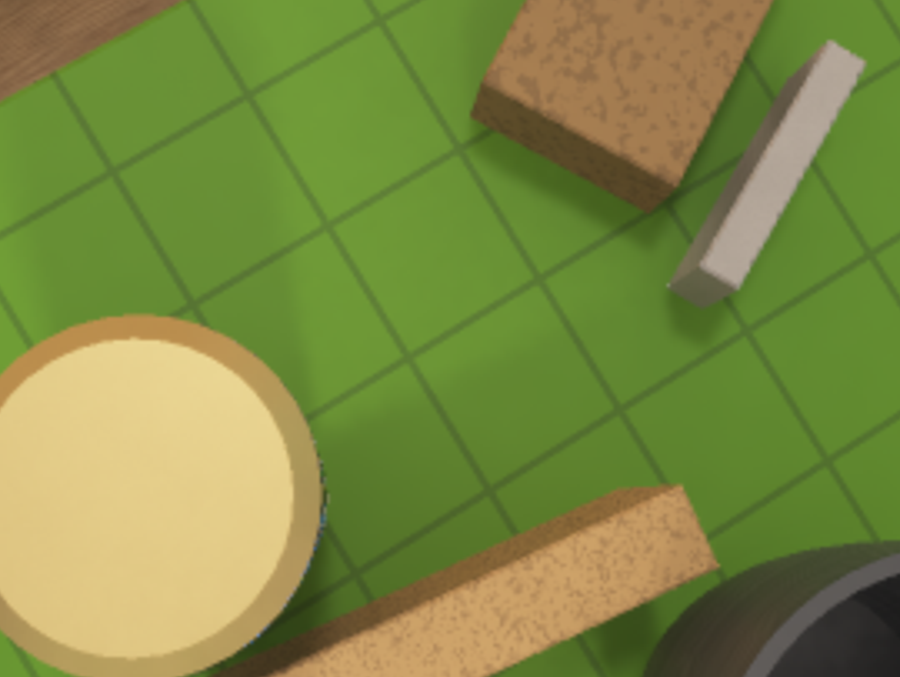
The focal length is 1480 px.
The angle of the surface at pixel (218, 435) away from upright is 90 deg.
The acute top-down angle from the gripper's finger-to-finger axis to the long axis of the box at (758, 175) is 60 deg.
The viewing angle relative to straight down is 8 deg.
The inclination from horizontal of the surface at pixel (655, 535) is 0 deg.
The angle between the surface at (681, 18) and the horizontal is 0 deg.
